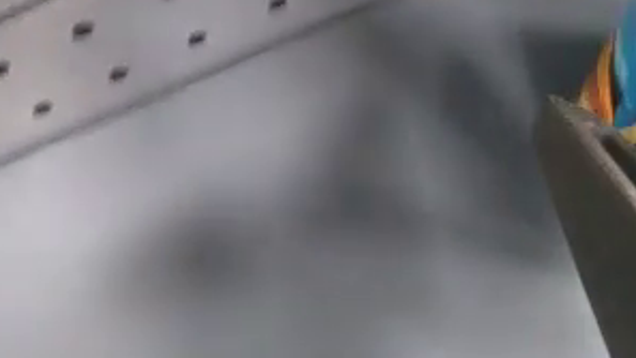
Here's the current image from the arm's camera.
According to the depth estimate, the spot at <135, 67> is 0.191 m from the camera.
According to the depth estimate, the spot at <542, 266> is 0.178 m from the camera.
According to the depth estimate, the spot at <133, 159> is 0.201 m from the camera.
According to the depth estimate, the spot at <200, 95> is 0.205 m from the camera.
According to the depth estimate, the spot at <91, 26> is 0.172 m from the camera.
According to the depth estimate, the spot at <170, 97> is 0.206 m from the camera.
